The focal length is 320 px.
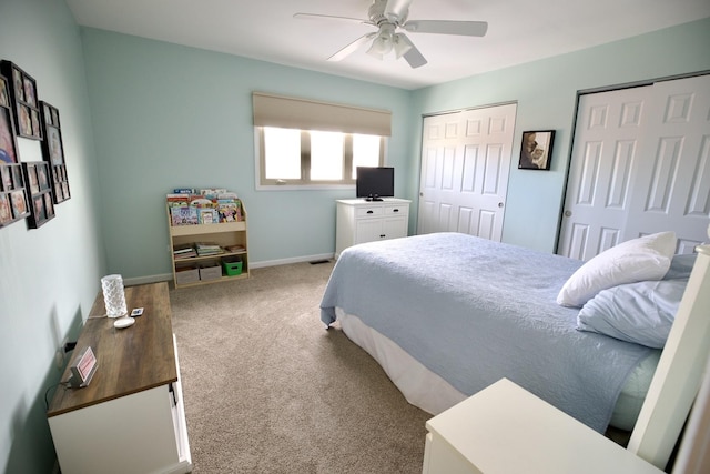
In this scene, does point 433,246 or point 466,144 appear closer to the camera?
point 433,246

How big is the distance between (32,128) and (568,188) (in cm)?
394

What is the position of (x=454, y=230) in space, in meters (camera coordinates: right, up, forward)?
(1.33, 0.09, 4.32)

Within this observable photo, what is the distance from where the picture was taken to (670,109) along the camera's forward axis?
249 cm

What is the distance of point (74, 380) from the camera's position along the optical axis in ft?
3.79

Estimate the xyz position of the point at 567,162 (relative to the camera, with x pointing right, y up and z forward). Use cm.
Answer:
(207, 72, 314)

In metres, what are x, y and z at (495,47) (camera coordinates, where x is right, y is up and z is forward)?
(1.28, 1.73, 2.95)

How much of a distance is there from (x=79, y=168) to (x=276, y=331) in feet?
6.19

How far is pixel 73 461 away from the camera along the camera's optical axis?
113 cm

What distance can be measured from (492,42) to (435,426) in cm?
313

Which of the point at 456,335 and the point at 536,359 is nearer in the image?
the point at 536,359

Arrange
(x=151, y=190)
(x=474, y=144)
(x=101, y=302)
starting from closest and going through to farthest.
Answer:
(x=101, y=302)
(x=151, y=190)
(x=474, y=144)

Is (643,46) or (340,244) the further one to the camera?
(340,244)

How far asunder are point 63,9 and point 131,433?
108 inches

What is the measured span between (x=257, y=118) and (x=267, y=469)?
327 cm

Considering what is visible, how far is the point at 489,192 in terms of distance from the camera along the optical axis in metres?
3.86

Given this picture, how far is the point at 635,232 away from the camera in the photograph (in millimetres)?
2727

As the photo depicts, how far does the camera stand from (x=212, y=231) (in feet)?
11.0

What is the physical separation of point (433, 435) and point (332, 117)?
3783 millimetres

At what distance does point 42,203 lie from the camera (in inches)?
56.9

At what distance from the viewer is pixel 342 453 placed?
1.48 m

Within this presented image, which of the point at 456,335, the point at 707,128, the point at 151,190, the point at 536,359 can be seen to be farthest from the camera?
the point at 151,190

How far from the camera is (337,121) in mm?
4094
